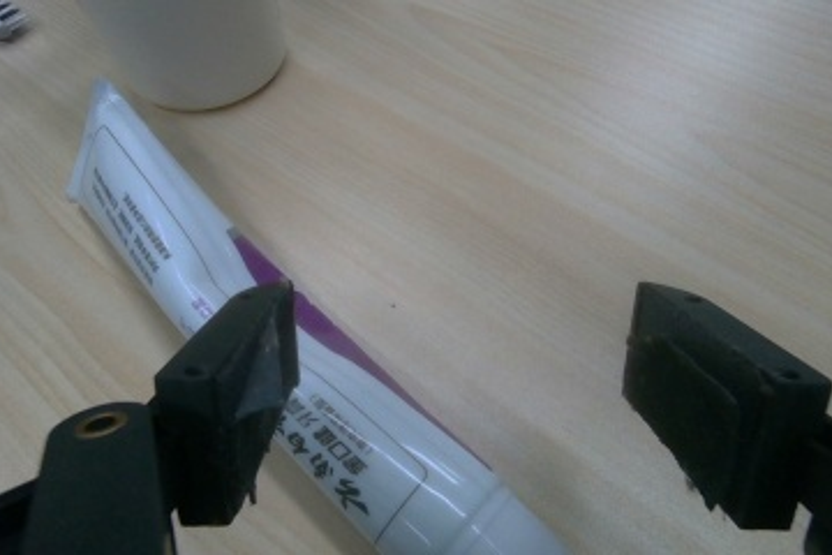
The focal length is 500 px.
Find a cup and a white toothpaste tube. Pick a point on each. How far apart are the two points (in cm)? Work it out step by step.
Cup: at (197, 49), depth ≈ 17.8 cm
White toothpaste tube: at (417, 491), depth ≈ 10.2 cm
Gap across the image ≈ 14.7 cm
Depth gap = 17.8 - 10.2 = 7.6 cm
Distance = √(gap across the image² + depth gap²) = √(14.7² + 7.6²) = 16.5 cm
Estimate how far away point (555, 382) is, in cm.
14.6
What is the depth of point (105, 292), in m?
0.165
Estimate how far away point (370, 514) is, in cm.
10.3
